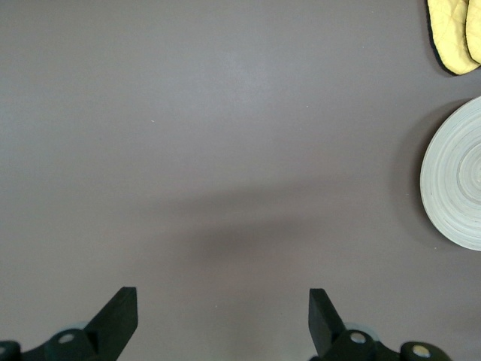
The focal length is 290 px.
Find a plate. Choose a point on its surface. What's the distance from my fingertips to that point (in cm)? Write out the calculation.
Where the fingertips would meet: at (224, 294), depth ≈ 16.4 cm
Plate: at (452, 163), depth ≈ 52.3 cm
Ahead = object depth - fingertip depth = 52.3 - 16.4 = 35.9 cm
Right of the fingertips ≈ 39.0 cm
Down from the fingertips ≈ -9.9 cm
Straight-line distance = √(ahead² + right² + down²) = √(35.9² + 39.0² + (-9.9)²) = 53.9 cm
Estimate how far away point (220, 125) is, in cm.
52.8
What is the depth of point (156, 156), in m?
0.535
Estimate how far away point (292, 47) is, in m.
0.507
